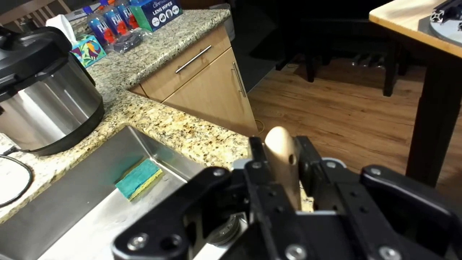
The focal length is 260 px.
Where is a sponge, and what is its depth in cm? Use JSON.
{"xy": [146, 172], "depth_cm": 72.8}
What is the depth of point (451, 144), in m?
1.291
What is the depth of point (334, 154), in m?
1.446
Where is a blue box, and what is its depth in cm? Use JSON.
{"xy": [154, 12], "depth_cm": 113.0}
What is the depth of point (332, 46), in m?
1.923
